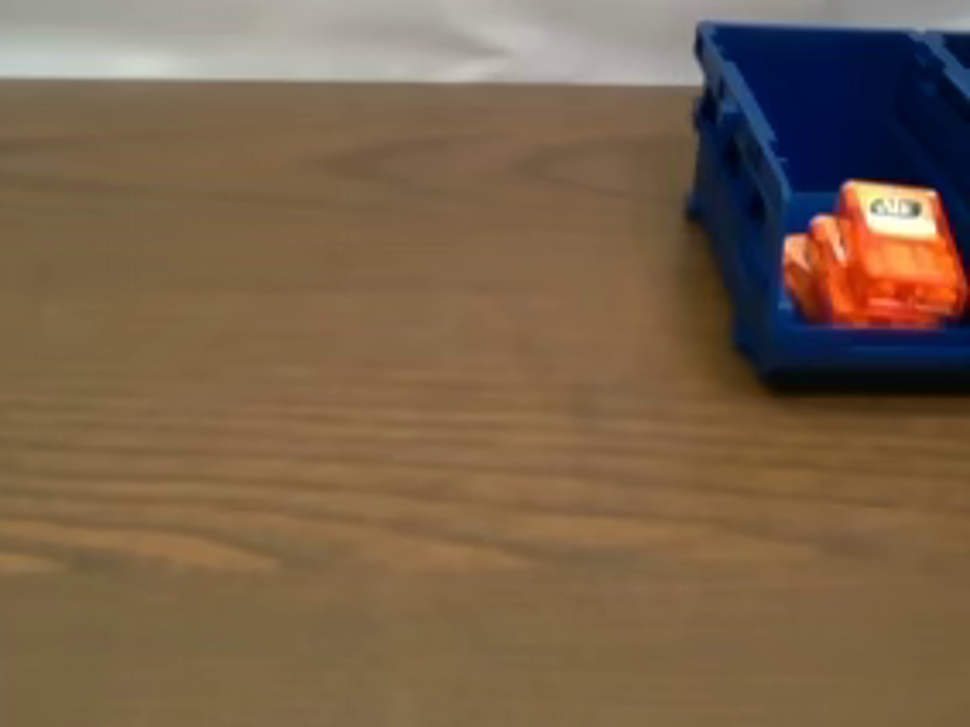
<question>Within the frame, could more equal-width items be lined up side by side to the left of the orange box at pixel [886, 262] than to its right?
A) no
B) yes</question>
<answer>B</answer>
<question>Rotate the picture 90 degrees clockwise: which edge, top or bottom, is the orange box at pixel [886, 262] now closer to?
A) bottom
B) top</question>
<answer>A</answer>
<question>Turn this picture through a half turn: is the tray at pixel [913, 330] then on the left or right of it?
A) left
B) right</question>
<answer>A</answer>
